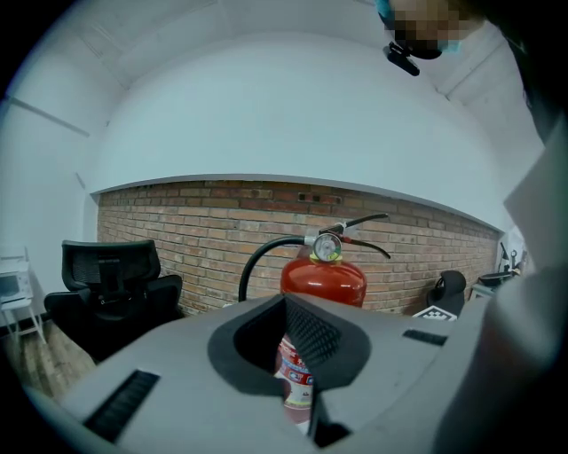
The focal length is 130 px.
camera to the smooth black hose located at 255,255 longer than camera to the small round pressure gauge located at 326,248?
yep

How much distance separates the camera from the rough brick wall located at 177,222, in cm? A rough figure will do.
about 71 cm

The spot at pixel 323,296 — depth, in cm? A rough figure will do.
about 14 cm

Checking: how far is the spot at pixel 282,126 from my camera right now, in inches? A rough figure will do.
about 21 in

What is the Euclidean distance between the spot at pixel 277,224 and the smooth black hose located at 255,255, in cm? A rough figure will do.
about 48 cm

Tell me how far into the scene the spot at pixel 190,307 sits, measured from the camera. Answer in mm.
about 703 mm

